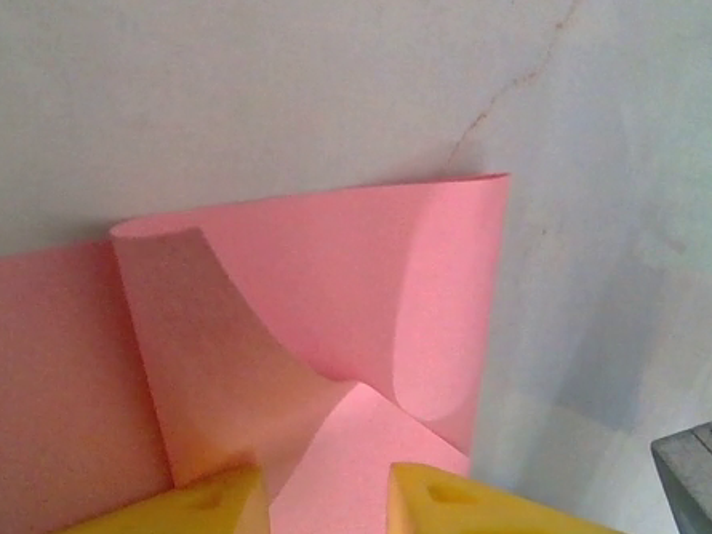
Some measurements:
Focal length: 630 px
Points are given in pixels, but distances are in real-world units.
> What's the length of the vector from pixel (x=272, y=261) to pixel (x=216, y=263)?
Best guess: 0.010 m.
> does the camera sit more than 0.26 m from pixel (x=493, y=40)
No.
> What's the depth to pixel (x=272, y=261)?
Depth: 0.085 m.
